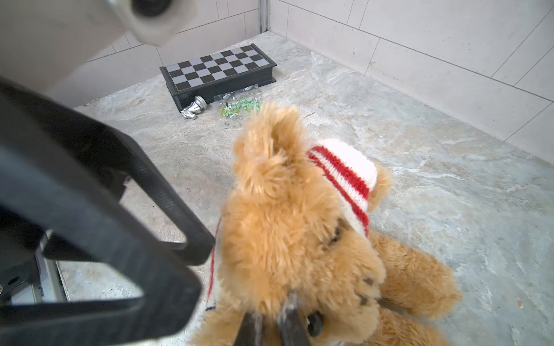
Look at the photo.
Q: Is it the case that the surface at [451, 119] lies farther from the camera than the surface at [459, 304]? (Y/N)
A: Y.
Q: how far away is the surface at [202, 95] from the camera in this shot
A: 16.9 in or so.
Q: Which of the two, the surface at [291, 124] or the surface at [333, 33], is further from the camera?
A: Farther: the surface at [333, 33]
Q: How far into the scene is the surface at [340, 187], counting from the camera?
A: Around 4.9 in.
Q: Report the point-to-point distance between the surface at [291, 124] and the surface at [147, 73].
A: About 25.2 in.
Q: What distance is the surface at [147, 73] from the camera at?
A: I'd estimate 21.8 in.
